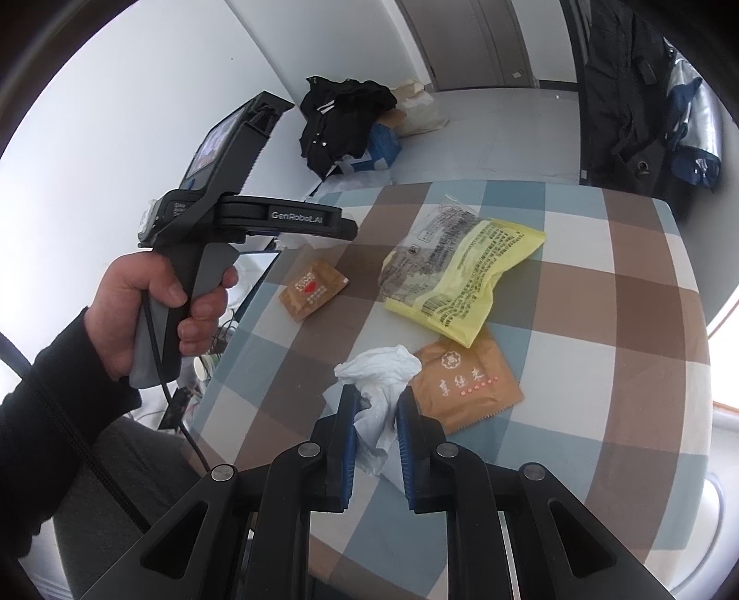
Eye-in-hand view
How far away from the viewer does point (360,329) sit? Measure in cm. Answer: 23.2 cm.
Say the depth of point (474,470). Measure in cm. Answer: 6.4 cm.
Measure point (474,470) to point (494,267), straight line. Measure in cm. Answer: 15.6 cm.
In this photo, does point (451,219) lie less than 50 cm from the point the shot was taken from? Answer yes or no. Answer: Yes.
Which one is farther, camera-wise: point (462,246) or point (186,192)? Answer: Point (462,246).
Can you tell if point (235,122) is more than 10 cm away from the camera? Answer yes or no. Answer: Yes.
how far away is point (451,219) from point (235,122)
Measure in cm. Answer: 18.9 cm.
